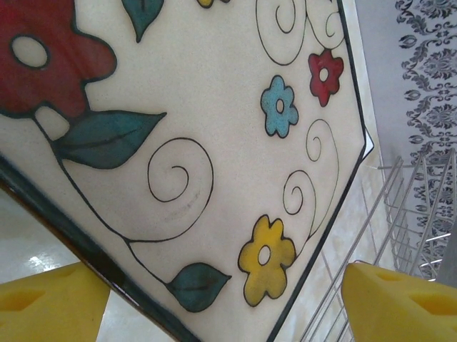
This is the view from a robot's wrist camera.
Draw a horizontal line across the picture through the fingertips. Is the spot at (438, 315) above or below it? below
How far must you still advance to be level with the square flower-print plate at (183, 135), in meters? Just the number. 0.041
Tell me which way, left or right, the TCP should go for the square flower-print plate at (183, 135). left
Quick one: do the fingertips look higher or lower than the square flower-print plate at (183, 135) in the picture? lower
